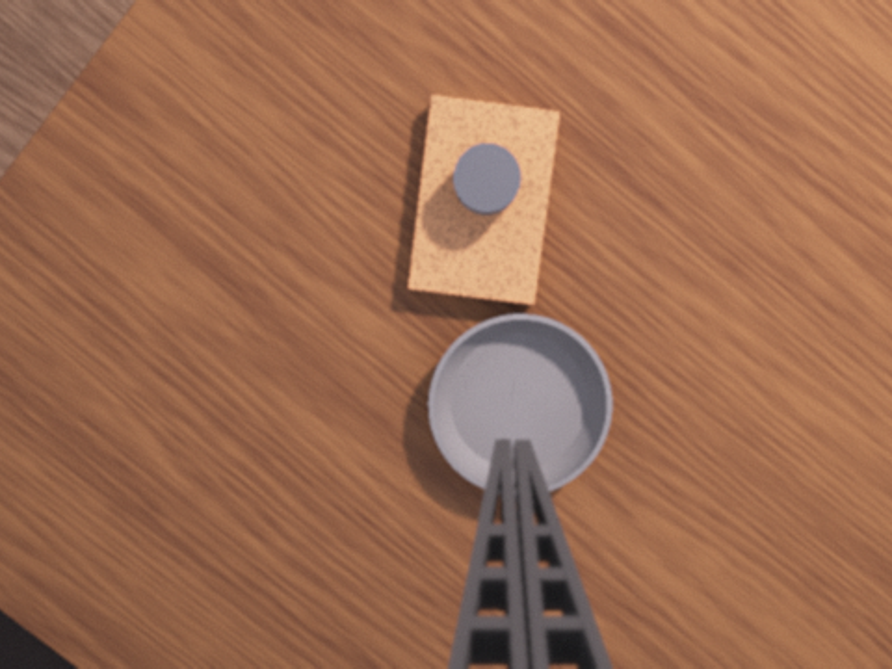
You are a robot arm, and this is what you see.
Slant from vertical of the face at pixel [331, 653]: 90 degrees
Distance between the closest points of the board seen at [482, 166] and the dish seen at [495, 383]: 0.6 cm
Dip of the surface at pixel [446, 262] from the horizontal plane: 0 degrees
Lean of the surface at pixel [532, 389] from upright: 90 degrees
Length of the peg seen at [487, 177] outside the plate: 2.1 cm
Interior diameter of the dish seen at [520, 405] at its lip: 8.8 cm
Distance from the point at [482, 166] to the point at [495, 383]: 11.3 cm
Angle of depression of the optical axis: 85 degrees
